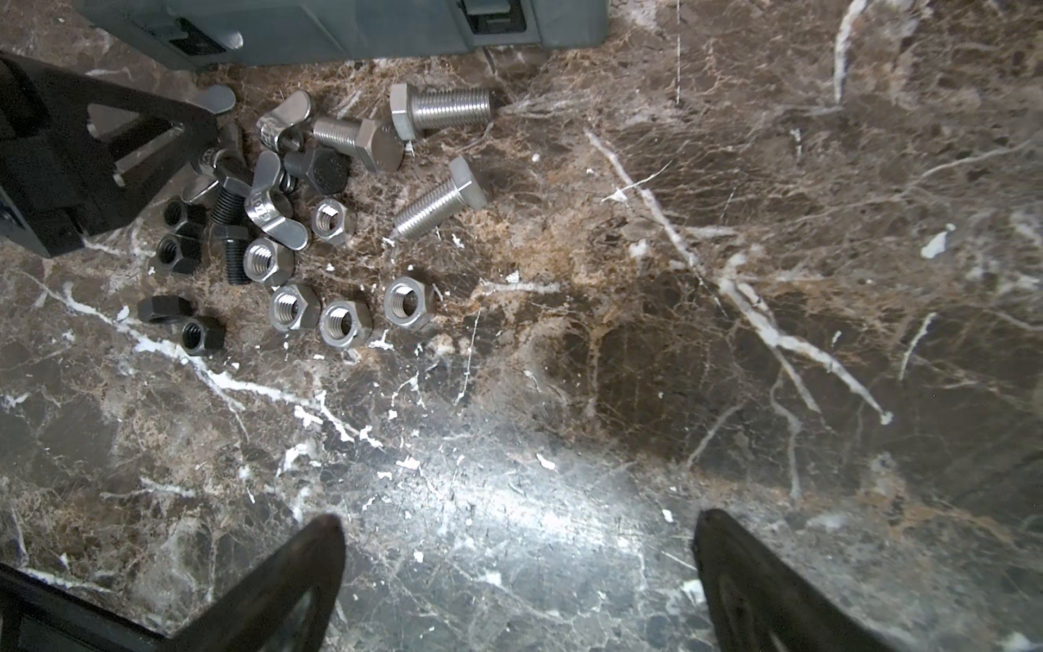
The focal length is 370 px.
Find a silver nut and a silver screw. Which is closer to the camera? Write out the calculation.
Silver nut: at (345, 324), depth ≈ 20.9 cm
Silver screw: at (462, 193), depth ≈ 17.3 cm
Compare the depths: 17.3 < 20.9
Closer to the camera: silver screw
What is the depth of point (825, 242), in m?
0.156
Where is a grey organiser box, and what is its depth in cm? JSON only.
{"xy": [190, 35], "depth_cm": 20.7}
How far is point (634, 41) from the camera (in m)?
0.180
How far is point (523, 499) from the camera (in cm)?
17.9
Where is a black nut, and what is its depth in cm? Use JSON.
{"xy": [164, 308], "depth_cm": 22.1}
